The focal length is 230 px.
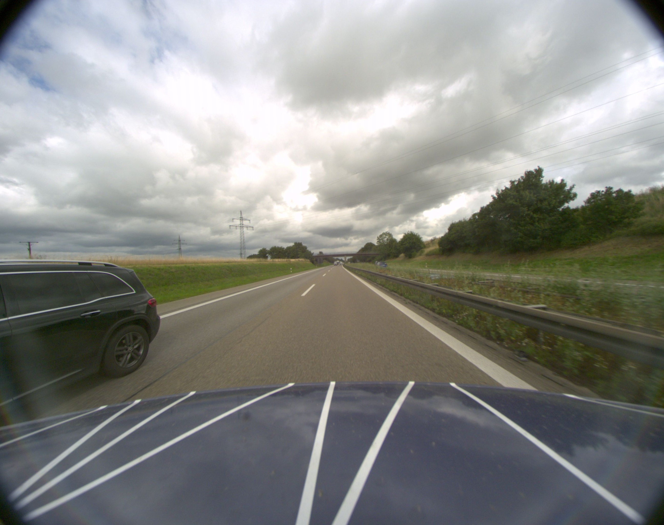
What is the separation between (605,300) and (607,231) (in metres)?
23.9

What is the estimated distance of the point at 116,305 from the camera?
3390mm

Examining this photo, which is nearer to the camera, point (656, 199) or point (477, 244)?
point (656, 199)

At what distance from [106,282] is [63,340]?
986mm

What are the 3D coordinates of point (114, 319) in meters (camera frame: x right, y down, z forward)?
(-3.08, 0.76, 3.28)

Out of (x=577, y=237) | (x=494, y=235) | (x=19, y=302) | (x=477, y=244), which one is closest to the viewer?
(x=19, y=302)

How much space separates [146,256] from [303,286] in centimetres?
1223

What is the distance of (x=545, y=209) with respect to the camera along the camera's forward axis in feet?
75.9

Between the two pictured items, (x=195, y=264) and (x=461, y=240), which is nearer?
(x=195, y=264)

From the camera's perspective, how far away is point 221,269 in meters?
23.8

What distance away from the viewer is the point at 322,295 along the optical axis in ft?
39.7

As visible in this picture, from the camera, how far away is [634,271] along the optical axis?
48.5ft

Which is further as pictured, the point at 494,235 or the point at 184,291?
the point at 494,235

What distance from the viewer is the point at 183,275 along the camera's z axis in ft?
57.5

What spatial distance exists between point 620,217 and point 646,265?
6.43m

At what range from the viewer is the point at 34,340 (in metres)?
2.38

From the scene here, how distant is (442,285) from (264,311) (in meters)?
7.00

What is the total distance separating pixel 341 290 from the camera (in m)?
13.4

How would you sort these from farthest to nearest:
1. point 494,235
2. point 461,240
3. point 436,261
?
point 436,261 > point 461,240 > point 494,235

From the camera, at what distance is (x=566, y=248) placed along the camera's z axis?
21.8m

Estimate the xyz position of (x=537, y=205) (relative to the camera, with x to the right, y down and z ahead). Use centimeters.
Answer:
(2094, -609, 2386)

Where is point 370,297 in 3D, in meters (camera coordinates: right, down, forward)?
(1.71, 1.48, 10.68)

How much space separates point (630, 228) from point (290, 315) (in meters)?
26.9
